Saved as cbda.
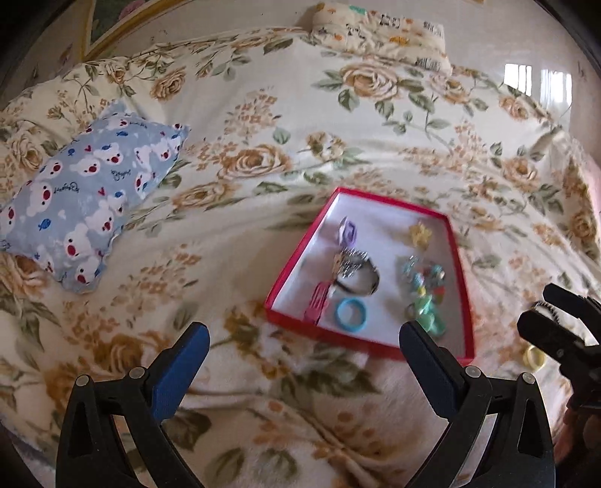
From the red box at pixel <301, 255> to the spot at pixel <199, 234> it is 210 mm.
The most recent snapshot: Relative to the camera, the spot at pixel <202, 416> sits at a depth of 183 mm.
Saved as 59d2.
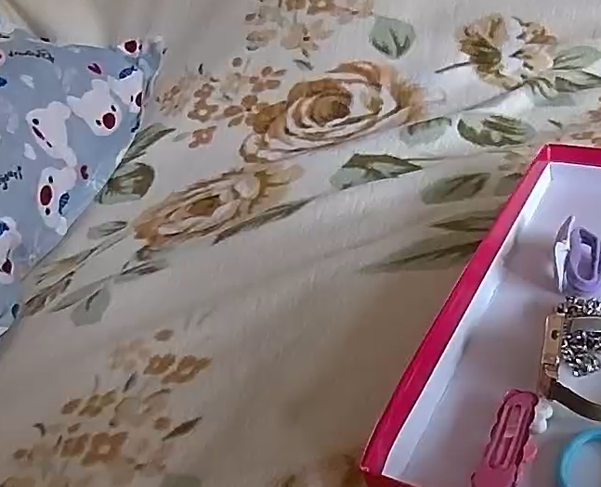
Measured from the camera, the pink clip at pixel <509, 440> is 219 mm away.
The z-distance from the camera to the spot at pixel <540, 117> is 539 mm.
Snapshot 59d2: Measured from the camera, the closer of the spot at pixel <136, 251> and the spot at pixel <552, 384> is the spot at pixel <552, 384>.
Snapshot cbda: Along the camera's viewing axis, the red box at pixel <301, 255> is 318 mm out.
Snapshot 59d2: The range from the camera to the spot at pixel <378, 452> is 220 mm.
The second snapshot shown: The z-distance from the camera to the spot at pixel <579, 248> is 310 mm.
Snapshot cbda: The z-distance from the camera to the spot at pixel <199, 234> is 403 mm.
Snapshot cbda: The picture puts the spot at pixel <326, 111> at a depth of 560 mm.
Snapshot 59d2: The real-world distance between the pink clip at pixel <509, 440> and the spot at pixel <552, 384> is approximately 36 mm.
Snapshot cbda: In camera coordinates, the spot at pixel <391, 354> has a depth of 212 mm.
